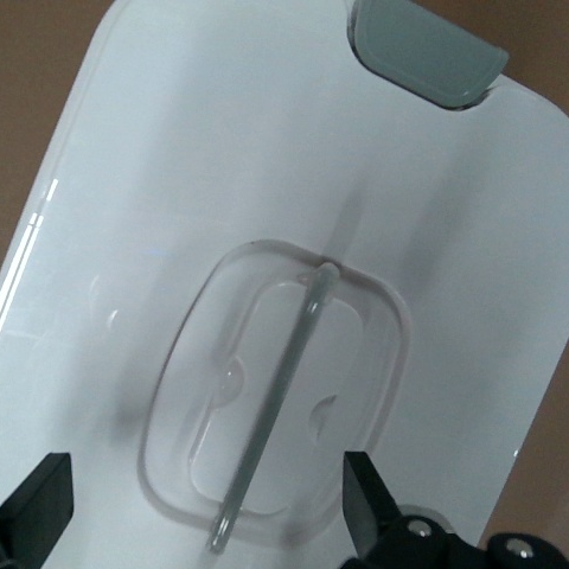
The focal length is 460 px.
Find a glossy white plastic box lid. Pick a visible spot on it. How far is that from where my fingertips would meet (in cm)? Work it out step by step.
Where the fingertips would meet: at (208, 463), depth ≈ 16.4 cm
Glossy white plastic box lid: at (245, 212), depth ≈ 18.6 cm
Forward = object depth − fingertip depth = 18.6 − 16.4 = 2.2 cm
Right of the fingertips ≈ 1.4 cm
Down from the fingertips ≈ -9.3 cm
Distance = √(forward² + right² + down²) = √(2.2² + 1.4² + (-9.3)²) = 9.7 cm
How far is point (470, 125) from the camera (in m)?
0.195
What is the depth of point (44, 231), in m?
0.174
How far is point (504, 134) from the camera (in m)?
0.197
